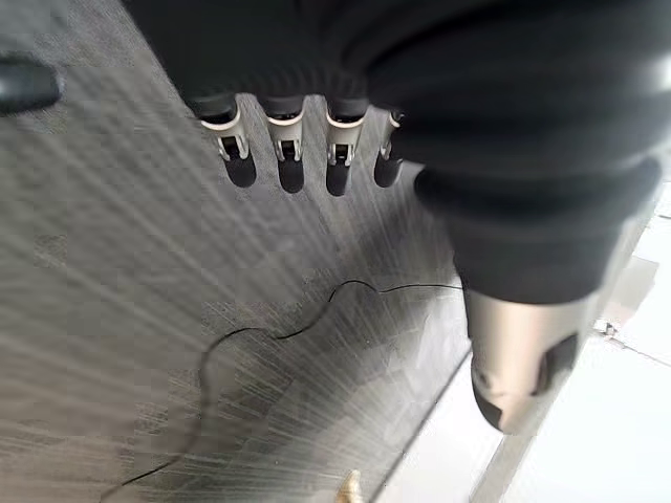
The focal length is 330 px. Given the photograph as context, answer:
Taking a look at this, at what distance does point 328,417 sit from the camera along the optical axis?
1370 mm

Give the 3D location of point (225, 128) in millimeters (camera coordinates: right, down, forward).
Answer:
(-47, -58, 134)

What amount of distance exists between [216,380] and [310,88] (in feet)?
2.72

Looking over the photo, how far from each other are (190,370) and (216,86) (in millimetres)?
747

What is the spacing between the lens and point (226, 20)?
6.7 cm

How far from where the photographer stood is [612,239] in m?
0.05

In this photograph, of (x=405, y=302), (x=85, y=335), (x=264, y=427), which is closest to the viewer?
(x=85, y=335)

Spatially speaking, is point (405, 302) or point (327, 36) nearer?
point (327, 36)

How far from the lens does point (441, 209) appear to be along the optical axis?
0.07m

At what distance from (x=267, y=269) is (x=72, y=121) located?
1.387 ft

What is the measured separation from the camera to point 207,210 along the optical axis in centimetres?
58.2

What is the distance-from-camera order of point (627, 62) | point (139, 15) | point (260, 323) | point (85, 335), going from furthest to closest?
point (260, 323)
point (85, 335)
point (139, 15)
point (627, 62)

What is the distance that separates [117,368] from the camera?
0.60m

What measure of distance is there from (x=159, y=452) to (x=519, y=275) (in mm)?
931

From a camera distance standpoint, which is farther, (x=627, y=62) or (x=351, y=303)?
(x=351, y=303)

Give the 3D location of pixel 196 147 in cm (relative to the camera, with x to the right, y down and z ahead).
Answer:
(-23.2, -19.6, 52.3)

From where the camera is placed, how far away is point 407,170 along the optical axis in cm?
97.6

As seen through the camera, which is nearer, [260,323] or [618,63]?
[618,63]

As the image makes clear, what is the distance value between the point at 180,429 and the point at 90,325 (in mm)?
379

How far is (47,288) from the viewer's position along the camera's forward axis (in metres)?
0.47

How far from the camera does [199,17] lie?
0.220 feet

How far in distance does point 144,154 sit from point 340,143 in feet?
1.45

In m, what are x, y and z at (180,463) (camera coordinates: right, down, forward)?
(-0.407, 0.487, 0.829)
